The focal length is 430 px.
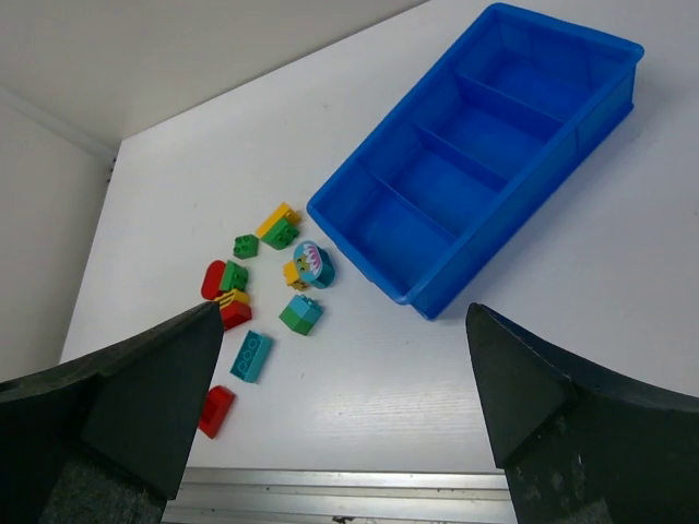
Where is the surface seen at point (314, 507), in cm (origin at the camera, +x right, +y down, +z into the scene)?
(-5.1, 28.2, 48.4)

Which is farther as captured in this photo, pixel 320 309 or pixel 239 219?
pixel 239 219

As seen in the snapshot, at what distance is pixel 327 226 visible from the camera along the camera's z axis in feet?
1.66

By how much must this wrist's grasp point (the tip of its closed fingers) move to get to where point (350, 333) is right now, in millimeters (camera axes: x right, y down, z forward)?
(-5, 74, 388)

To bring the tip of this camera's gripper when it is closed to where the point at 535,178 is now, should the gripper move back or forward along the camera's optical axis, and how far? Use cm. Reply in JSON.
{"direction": "forward", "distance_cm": 27.6}

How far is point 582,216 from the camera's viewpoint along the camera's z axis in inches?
18.03

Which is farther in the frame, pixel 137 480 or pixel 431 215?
pixel 431 215

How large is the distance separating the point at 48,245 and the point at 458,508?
921mm

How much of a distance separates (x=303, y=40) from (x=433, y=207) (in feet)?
1.46

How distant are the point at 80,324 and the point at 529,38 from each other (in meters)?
0.89

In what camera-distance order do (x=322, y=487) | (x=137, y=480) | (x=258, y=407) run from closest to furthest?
(x=137, y=480) → (x=322, y=487) → (x=258, y=407)

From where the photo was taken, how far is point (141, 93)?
2.891ft

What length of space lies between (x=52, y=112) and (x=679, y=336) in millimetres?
1180

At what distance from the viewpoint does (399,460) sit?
455 mm

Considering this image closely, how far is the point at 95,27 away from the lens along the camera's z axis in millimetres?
741

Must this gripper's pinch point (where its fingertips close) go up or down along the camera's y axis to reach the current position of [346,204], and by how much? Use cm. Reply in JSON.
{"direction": "up", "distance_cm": 9.0}

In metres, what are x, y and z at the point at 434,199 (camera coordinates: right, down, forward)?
(0.096, -0.076, 0.548)

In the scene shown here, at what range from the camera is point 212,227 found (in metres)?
0.73

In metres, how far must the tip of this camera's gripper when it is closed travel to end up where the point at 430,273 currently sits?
0.28

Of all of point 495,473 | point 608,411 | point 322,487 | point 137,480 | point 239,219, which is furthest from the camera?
point 239,219

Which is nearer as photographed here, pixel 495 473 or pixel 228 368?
pixel 495 473

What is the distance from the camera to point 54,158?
0.93 meters

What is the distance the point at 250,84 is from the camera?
84.1 centimetres

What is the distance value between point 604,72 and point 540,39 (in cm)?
8.5

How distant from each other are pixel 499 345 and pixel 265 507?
1.655 ft

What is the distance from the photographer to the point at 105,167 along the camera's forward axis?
3.405ft

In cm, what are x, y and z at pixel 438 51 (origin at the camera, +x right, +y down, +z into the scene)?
(12.0, -31.3, 64.3)
